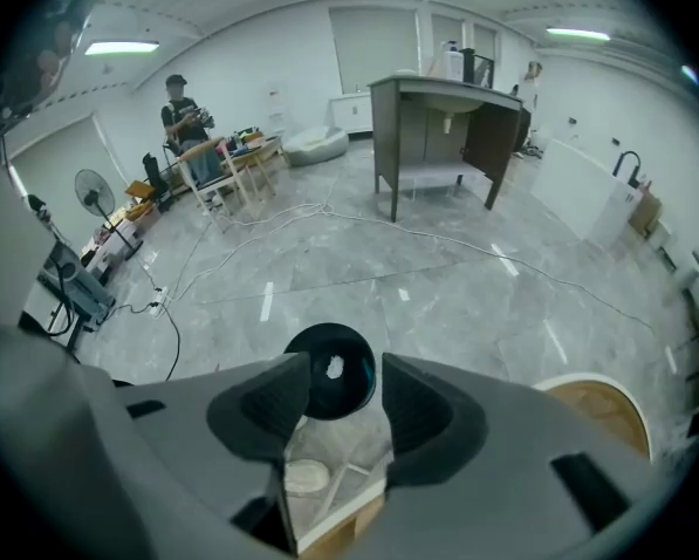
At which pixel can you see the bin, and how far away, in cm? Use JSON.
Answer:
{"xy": [355, 390], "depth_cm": 48.6}

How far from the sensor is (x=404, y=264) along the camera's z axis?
803 mm

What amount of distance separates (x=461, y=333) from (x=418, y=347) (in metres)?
0.175

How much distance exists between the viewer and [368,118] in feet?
7.301

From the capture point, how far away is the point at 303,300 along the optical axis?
0.751 metres

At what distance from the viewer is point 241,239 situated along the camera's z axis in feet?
3.656

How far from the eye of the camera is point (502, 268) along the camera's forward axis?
702mm

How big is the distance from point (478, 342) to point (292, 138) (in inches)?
118.30

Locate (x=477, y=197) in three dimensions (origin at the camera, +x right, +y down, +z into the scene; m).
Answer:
(0.976, -0.614, 1.087)

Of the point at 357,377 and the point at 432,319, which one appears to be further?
the point at 432,319

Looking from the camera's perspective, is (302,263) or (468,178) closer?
(302,263)

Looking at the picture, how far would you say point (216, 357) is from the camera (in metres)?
0.619

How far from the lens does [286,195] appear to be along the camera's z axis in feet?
4.789

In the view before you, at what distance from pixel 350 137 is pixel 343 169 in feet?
5.232

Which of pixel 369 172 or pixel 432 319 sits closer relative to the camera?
pixel 432 319

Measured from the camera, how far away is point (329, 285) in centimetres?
78.8

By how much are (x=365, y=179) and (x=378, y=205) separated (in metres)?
0.487

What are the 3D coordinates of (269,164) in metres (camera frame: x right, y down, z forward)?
(-1.281, -1.845, 2.344)
